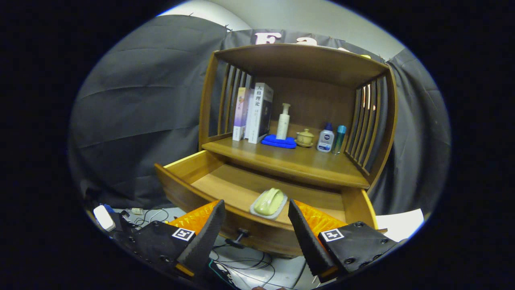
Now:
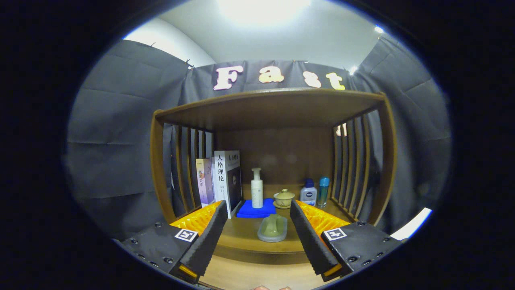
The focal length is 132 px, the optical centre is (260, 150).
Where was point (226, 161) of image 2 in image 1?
[264, 91]
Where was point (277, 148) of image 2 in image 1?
[306, 95]
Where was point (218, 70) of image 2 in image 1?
[257, 34]
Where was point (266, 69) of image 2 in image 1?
[303, 38]
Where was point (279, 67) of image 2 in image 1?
[315, 39]
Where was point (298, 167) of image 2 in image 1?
[321, 115]
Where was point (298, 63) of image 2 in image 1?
[334, 40]
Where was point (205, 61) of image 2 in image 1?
[244, 28]
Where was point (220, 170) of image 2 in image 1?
[258, 97]
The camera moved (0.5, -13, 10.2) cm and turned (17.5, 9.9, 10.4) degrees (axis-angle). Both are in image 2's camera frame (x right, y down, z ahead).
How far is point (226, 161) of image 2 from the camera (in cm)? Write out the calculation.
In image 1: (264, 91)
Lens distortion: too large to triangulate
Depth ≈ 39.7 cm
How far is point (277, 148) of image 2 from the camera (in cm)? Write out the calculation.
In image 1: (306, 95)
Lens distortion: too large to triangulate
Depth ≈ 55.6 cm
